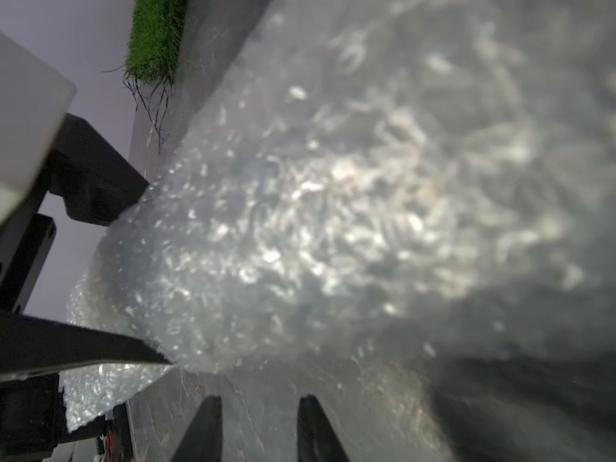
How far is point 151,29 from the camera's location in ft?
1.059

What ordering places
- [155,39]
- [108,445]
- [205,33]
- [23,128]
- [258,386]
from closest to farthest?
1. [23,128]
2. [258,386]
3. [205,33]
4. [155,39]
5. [108,445]

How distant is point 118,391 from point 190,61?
248mm

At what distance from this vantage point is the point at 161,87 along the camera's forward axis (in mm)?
357

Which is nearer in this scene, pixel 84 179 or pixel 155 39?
pixel 84 179

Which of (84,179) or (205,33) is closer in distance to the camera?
(84,179)

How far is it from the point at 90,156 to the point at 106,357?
7.8 centimetres

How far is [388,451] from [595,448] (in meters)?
0.050

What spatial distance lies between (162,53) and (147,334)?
30.2cm

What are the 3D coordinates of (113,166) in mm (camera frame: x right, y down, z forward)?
(-88, -27, 141)

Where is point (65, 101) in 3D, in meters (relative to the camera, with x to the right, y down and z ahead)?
(-0.055, -0.027, 0.068)

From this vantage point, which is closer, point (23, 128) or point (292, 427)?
point (23, 128)

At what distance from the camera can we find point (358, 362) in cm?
11.8

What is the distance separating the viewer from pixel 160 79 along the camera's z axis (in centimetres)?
34.8

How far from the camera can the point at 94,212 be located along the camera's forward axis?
0.155m

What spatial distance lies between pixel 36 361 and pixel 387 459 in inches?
4.65

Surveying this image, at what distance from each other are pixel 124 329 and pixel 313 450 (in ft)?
0.310

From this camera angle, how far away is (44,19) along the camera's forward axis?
460mm

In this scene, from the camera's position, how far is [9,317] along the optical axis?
0.100 metres

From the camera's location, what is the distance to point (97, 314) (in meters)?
0.145

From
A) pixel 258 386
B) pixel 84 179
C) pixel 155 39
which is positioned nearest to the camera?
pixel 84 179

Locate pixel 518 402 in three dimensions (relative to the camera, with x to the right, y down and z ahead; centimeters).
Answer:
(4.5, 3.5, 8.4)

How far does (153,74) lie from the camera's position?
354mm
